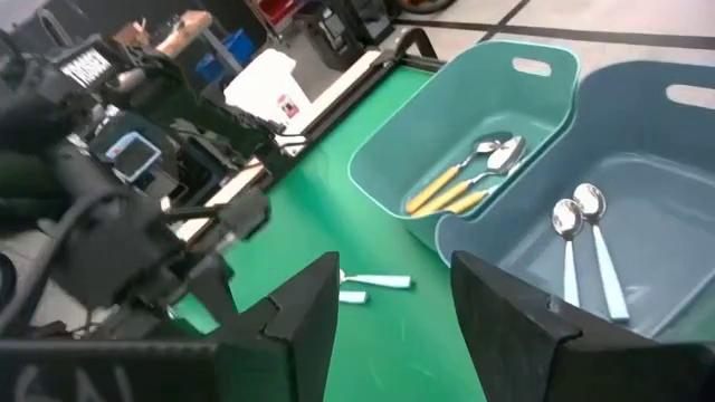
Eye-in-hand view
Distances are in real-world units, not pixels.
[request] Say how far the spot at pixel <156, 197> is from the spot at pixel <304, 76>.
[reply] Approx. 1607 millimeters.
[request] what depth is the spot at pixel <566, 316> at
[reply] Approx. 66 millimeters.
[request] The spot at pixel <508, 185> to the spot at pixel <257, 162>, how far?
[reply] Approx. 638 millimeters.
